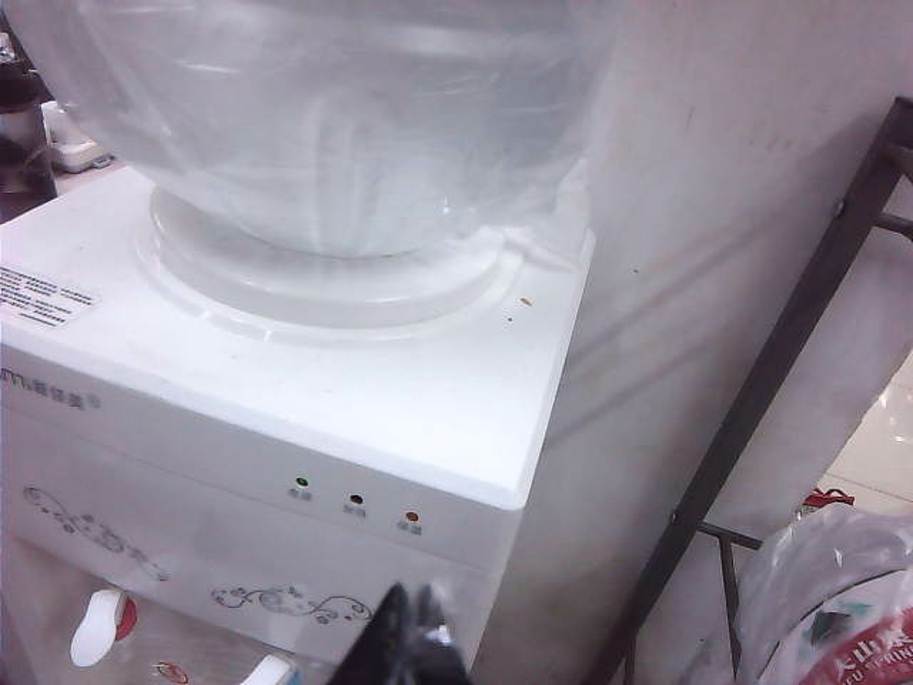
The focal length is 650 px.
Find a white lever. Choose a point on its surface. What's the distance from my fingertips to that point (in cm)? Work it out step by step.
Where the fingertips would meet: pixel (404, 593), depth ~ 9.6 cm
White lever: pixel (96, 634), depth ~ 33.7 cm
Ahead = object depth - fingertip depth = 33.7 - 9.6 = 24.1 cm
Right of the fingertips ~ -18.2 cm
Down from the fingertips ~ 11.5 cm
Total distance = sqrt(ahead**2 + right**2 + down**2) = sqrt(24.1**2 + (-18.2)**2 + 11.5**2) = 32.3 cm
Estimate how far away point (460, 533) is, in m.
0.259
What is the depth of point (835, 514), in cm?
50.1
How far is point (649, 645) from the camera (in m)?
0.684
